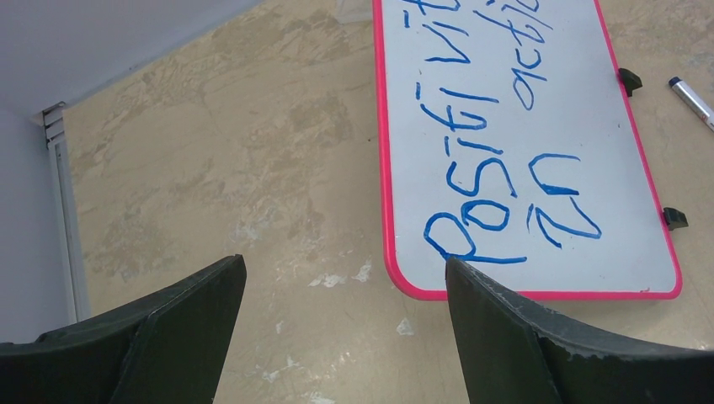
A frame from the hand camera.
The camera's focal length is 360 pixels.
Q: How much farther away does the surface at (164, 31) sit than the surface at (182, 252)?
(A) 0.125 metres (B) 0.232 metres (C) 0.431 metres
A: (A)
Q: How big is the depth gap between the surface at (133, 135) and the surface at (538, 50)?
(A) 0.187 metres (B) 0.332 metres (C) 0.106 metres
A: (A)
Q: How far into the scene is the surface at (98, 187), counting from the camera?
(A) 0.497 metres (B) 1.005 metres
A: (A)
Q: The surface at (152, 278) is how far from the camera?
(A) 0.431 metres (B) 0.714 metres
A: (A)
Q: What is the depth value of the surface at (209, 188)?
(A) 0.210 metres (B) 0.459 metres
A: (B)
